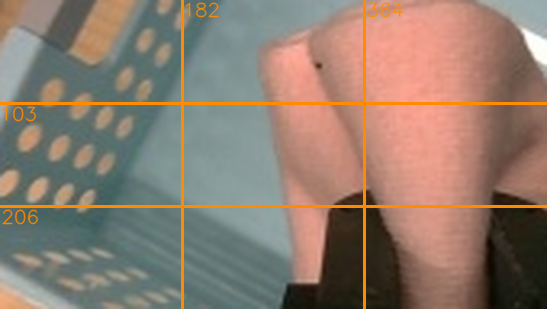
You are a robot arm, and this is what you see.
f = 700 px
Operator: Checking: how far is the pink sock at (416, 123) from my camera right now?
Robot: 91 millimetres
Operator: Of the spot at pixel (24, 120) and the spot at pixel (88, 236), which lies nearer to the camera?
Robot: The spot at pixel (24, 120)
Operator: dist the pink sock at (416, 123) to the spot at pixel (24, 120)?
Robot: 154 millimetres
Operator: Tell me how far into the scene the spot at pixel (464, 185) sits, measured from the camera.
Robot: 90 millimetres
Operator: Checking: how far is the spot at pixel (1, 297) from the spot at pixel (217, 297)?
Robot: 88 millimetres
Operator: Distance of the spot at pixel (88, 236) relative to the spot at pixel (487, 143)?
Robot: 206 millimetres
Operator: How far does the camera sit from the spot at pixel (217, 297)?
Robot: 270 millimetres
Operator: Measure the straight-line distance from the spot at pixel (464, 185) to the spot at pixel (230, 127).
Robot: 196 millimetres
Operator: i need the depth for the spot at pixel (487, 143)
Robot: 92 millimetres
